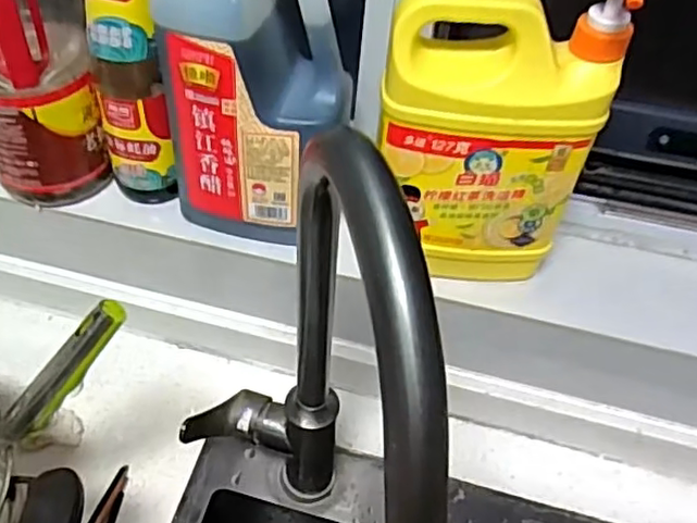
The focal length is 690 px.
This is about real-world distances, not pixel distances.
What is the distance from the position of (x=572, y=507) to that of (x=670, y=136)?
1.051 feet

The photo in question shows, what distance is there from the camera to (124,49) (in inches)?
19.66

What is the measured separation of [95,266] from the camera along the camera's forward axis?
66.6 cm

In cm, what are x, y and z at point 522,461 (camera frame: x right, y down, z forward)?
(15.1, 17.7, 62.4)

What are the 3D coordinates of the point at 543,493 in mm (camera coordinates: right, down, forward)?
(164, 199, 606)

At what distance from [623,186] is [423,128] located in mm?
258

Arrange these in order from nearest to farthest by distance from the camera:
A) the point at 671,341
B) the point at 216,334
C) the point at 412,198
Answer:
the point at 412,198 → the point at 671,341 → the point at 216,334

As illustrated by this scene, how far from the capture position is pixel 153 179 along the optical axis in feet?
1.929

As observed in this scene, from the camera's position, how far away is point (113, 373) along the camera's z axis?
2.095ft

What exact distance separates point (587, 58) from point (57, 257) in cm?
50.2

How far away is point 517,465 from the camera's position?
0.621m

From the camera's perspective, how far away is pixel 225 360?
663 millimetres

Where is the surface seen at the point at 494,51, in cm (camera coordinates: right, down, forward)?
(8.9, -13.0, 45.6)

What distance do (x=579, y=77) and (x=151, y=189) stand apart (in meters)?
0.344

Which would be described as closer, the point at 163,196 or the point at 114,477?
the point at 114,477

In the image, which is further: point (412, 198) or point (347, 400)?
point (347, 400)

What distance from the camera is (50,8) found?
50.3cm

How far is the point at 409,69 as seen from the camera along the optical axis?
0.452 meters

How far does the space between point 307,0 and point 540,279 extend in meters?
0.303

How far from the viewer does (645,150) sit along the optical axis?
630 millimetres

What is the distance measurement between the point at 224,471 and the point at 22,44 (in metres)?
0.374

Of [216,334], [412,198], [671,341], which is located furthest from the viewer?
[216,334]

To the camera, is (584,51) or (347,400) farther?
(347,400)
